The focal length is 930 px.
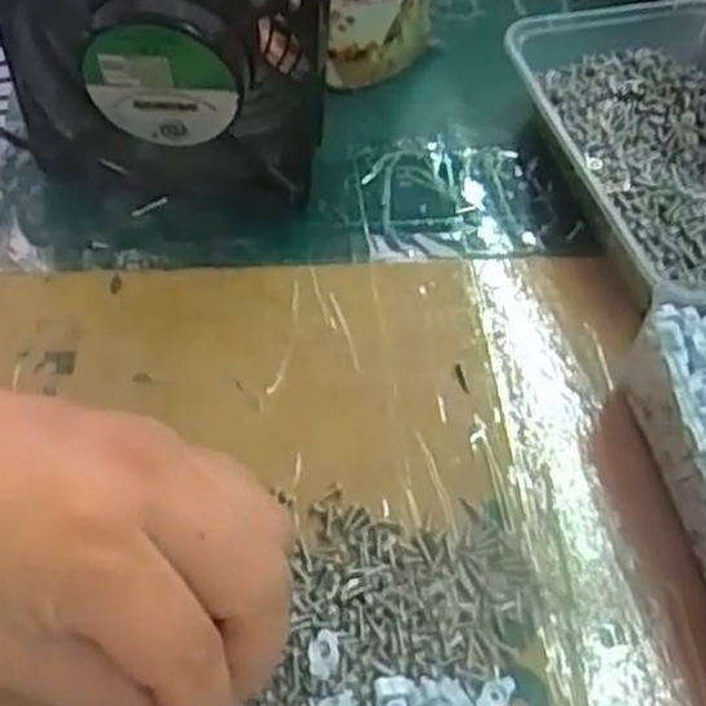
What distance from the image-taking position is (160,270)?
1.222 ft

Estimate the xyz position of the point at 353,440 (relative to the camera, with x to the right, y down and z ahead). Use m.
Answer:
(0.000, 0.031, 0.333)

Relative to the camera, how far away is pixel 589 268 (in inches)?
15.28

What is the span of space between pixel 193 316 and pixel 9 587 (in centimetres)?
15.7

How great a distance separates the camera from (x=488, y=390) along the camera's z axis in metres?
0.349

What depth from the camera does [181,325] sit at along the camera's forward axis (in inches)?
13.98

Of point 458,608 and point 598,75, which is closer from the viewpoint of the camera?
point 458,608

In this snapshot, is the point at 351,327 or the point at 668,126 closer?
the point at 351,327

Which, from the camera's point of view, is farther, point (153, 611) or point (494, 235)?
point (494, 235)

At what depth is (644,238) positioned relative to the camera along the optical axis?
354mm

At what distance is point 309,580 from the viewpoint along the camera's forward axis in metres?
0.301

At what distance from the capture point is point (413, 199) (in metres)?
0.403

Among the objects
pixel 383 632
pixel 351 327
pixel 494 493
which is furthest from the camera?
pixel 351 327

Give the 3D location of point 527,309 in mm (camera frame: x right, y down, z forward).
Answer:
(68, -17, 371)

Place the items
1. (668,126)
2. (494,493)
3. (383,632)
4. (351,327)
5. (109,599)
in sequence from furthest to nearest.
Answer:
(668,126) > (351,327) > (494,493) > (383,632) > (109,599)

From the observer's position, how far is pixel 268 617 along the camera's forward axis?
0.803 feet

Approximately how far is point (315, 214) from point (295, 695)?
19.5 cm

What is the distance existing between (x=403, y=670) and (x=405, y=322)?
133mm

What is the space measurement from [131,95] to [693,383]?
0.742 feet

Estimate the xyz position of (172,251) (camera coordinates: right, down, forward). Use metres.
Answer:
(-0.074, -0.042, 0.378)

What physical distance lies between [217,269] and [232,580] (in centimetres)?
16.6

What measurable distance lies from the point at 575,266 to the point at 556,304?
0.073 feet

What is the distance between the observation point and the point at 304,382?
346 mm
